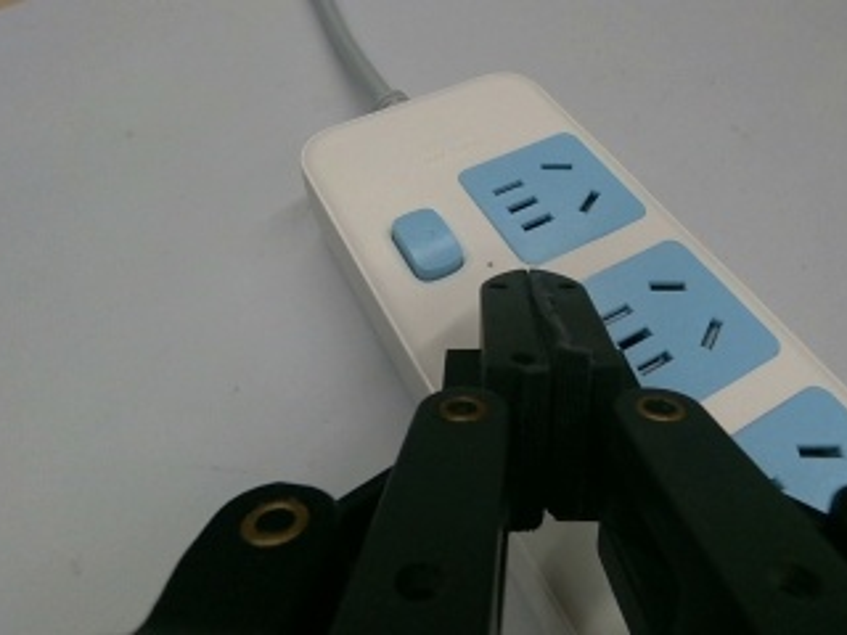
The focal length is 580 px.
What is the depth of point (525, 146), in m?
0.15
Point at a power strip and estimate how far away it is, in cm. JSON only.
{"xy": [469, 189], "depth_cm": 13.8}
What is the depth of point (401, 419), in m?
0.14
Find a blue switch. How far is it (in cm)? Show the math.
Pixel: (427, 242)
Edge pixels: (403, 258), (449, 231)
Size in pixels = √((449 − 403)² + (258 − 231)²) = 53 px
True size ≈ 1.2 cm
Distance = focal length × true size / size in pixels = 580 × 1.2 / 53 = 13.1 cm
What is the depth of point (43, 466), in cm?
12.9
